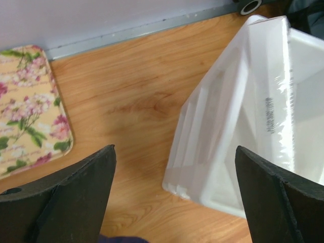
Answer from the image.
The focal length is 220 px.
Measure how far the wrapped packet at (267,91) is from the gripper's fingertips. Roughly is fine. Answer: 0.08m
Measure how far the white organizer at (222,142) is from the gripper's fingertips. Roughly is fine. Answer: 0.04m
